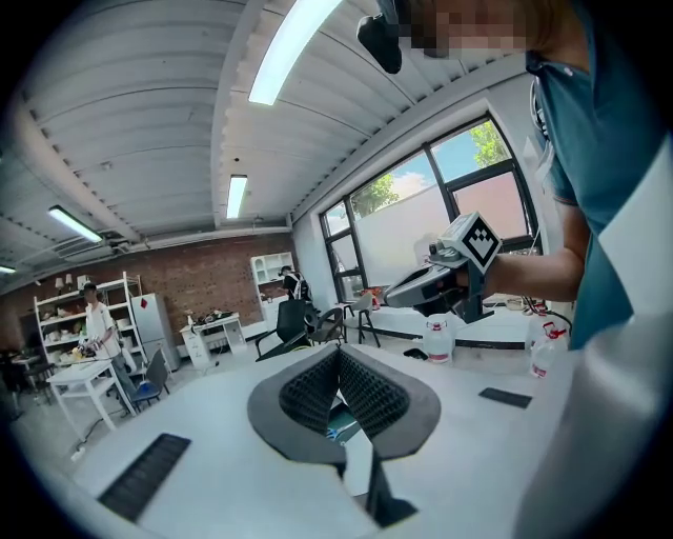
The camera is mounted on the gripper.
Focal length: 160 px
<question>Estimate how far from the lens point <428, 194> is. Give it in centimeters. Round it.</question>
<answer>211 cm</answer>
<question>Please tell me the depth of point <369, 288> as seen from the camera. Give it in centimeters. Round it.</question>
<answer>335 cm</answer>
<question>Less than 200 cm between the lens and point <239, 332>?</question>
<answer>no</answer>
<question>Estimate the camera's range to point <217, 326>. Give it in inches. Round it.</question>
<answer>126 in</answer>
